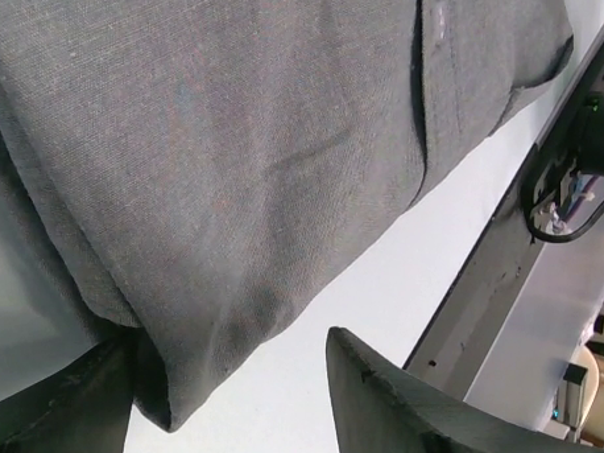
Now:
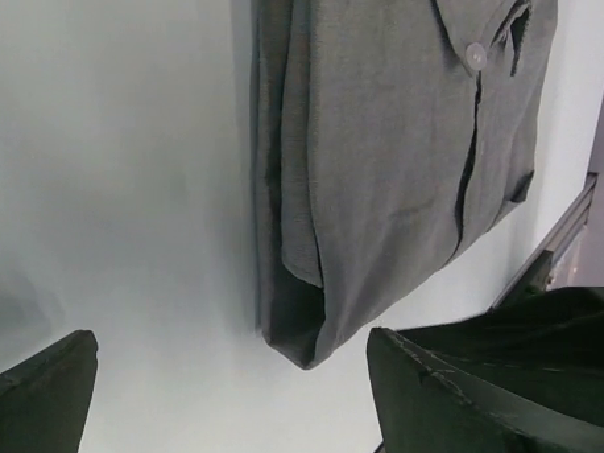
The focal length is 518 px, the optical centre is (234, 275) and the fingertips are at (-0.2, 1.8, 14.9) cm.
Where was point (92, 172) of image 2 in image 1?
out of view
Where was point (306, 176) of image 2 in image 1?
[37, 159]
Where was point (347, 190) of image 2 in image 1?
[146, 157]
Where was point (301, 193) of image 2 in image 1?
[46, 188]
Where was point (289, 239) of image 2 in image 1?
[69, 263]
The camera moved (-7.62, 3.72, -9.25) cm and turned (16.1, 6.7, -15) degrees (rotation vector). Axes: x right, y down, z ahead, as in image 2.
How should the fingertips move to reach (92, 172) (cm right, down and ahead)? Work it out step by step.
In image 1: out of view, so can't triangulate
Depth ≈ 15.2 cm
Right of the camera = (x - centre x) * depth / focal length = (92 - 234) * 15.2 / 518 = -4.2 cm
Down from the camera = (y - centre y) * depth / focal length = (172 - 275) * 15.2 / 518 = -3.0 cm
From the fingertips = (right, down, depth) - fingertips = (-4.2, -3.0, 15.2) - (-0.2, 1.8, 14.9) = (-4.0, -4.8, 0.3) cm
Would closing now pinch that exact spot? no
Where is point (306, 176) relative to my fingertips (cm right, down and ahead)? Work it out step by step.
In image 1: (37, 159)
Lens distortion: small
With the camera's turn undone = (37, 159) rotated by (-16.1, -6.7, 15) degrees = (-8, 248)
Disparity in x = -8 - 306 = -314 px
Pixels from centre = -8 - 234 = -242 px
Depth = (focal length * move right - pixels from centre * move ahead) / disparity = (518 * (-7.62) - (-242) * (-9.25)) / (-314) = (-3947.16 - 2238.5) / (-314) = -6185.66 / (-314) = 19.7 cm
Right of the camera = (x - centre x) * depth / focal length = (306 - 234) * 19.7 / 518 = 2.7 cm
Down from the camera = (y - centre y) * depth / focal length = (176 - 275) * 19.7 / 518 = -3.8 cm
From the fingertips = (right, down, depth) - fingertips = (2.7, -3.8, 19.7) - (-0.2, 1.8, 14.9) = (2.9, -5.6, 4.8) cm
Would closing now pinch that exact spot? no
